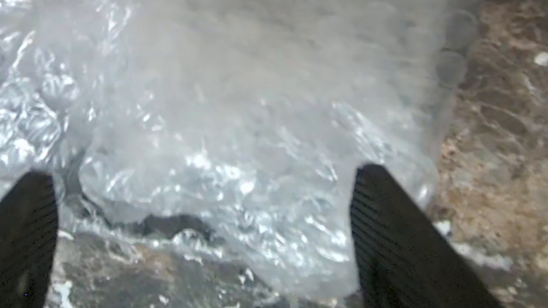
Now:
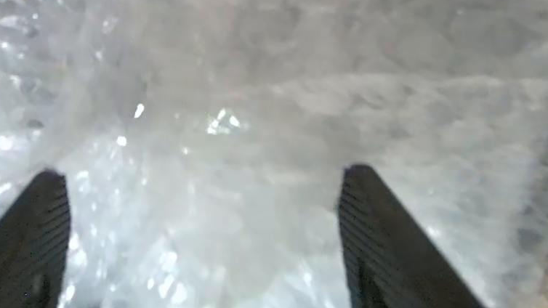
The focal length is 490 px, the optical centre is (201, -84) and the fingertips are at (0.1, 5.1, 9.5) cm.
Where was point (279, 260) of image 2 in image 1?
[239, 91]
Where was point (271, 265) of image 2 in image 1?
[232, 95]
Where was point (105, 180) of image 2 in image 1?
[93, 25]
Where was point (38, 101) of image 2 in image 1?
out of view
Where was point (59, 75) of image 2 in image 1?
out of view
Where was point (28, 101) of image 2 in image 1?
out of view
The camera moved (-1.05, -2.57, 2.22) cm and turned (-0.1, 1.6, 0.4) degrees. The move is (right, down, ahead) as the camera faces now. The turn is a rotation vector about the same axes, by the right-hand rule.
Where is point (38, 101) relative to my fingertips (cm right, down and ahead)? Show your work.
In image 1: out of view, so can't triangulate
Depth ≈ 11.1 cm
Right of the camera ≈ -3.7 cm
Down from the camera ≈ 3.9 cm
From the fingertips = (right, down, depth) − fingertips = (-3.7, 3.9, 11.1) − (0.1, 5.1, 9.5) = (-3.8, -1.2, 1.6) cm
Is that point where the fingertips would close? no
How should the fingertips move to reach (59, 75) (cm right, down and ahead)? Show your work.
In image 1: out of view, so can't triangulate
Depth ≈ 11.0 cm
Right of the camera ≈ -3.2 cm
Down from the camera ≈ 3.3 cm
From the fingertips = (right, down, depth) − fingertips = (-3.2, 3.3, 11.0) − (0.1, 5.1, 9.5) = (-3.3, -1.8, 1.5) cm
Is that point where the fingertips would close? no
